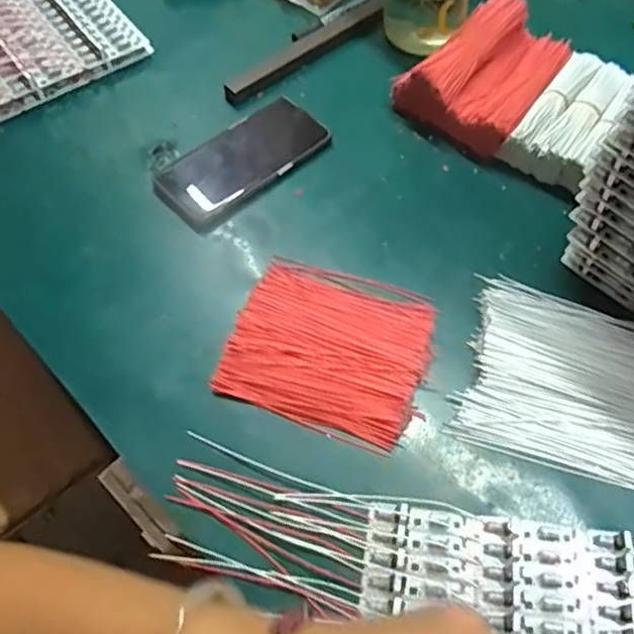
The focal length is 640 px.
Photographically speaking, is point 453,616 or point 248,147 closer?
point 453,616

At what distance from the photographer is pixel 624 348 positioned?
1.599 ft

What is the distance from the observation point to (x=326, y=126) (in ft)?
2.065

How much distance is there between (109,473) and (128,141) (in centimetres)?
31.1

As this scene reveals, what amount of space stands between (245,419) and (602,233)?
31.2cm

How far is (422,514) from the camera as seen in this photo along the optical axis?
17.25 inches

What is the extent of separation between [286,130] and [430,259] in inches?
7.41

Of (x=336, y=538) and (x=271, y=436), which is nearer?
(x=336, y=538)

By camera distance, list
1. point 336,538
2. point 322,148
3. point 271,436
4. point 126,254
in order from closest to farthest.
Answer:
point 336,538
point 271,436
point 126,254
point 322,148

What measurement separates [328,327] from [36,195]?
290 millimetres

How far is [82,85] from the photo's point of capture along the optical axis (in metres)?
0.667

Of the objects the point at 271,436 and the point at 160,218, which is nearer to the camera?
the point at 271,436

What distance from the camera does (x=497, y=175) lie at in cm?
59.8

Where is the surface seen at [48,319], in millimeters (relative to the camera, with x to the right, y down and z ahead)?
(-211, 2, 520)

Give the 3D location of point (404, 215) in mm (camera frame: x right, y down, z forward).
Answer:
(80, -93, 583)

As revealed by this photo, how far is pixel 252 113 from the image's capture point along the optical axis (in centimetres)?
63.3

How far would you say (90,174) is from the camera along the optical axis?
602 mm

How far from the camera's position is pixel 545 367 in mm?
477

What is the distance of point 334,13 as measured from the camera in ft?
2.304

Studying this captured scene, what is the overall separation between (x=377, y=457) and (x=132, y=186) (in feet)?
1.093

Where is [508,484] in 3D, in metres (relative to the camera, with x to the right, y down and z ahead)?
(0.138, 0.120, 0.451)

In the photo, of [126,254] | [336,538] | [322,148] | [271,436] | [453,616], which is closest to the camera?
[453,616]

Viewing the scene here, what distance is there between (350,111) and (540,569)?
1.487ft
